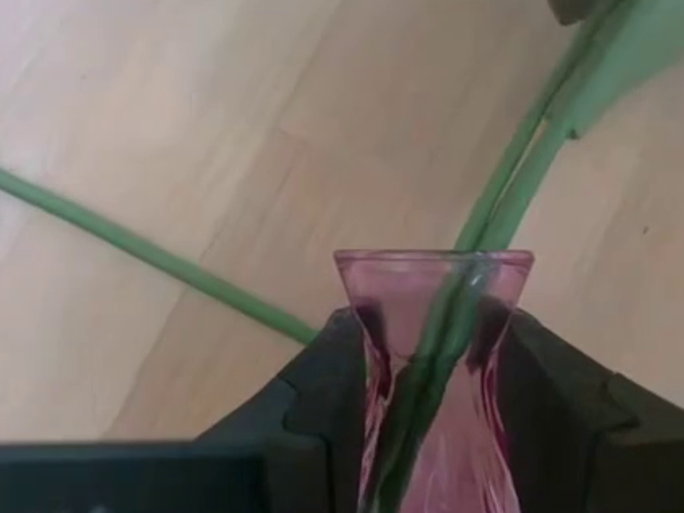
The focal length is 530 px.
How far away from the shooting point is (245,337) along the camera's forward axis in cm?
13.0

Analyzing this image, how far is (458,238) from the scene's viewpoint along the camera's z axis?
0.422 ft

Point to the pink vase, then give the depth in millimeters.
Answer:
(432, 337), 93 millimeters

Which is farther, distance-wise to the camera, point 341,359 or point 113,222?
point 113,222

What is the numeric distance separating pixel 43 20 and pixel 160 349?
92mm

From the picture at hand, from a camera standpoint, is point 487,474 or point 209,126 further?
point 209,126

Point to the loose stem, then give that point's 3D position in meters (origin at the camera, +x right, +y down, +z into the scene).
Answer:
(67, 214), at (-0.069, -0.011, 0.136)

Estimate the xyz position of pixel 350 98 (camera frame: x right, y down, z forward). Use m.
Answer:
(0.002, -0.040, 0.134)

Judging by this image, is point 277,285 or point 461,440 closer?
point 461,440

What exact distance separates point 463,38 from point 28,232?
0.120 meters

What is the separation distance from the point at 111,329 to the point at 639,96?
0.471ft

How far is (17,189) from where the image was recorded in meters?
0.138

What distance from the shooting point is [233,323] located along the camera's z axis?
13.1cm

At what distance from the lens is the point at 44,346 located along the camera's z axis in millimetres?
134

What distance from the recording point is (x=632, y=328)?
0.122 meters

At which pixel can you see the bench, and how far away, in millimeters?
[100, 61], 140 millimeters

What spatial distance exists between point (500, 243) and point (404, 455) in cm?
5.5

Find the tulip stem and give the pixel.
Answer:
[521,165]

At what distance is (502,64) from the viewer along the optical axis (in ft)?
0.434

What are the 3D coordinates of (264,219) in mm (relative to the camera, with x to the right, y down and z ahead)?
(-19, -9, 133)

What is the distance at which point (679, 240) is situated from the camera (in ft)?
0.401
